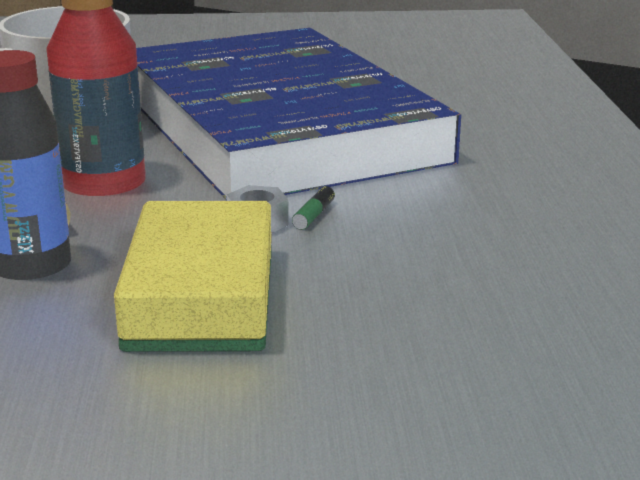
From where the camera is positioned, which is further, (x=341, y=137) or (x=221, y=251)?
(x=341, y=137)

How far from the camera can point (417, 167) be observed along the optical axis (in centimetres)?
70.9

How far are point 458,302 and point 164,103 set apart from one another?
0.304m

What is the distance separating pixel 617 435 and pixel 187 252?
220 mm

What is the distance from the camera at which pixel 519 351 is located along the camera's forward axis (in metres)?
0.506

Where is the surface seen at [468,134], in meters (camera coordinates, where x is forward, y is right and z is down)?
(0.770, 0.107, -0.076)

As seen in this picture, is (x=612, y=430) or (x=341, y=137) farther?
(x=341, y=137)

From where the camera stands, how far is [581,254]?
598 mm

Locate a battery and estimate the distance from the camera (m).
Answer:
(313, 208), 0.631 m

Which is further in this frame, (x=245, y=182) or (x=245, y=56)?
(x=245, y=56)

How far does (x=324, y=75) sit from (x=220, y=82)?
0.249 ft

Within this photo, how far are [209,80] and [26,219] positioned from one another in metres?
0.246

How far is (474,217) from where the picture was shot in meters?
0.642

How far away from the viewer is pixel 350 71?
786mm

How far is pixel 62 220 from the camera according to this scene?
0.572 meters

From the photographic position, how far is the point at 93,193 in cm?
66.8

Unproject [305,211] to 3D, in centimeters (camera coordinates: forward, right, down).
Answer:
(62.4, -0.8, -1.7)

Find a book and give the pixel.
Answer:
[290, 112]

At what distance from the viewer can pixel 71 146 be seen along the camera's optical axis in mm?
658
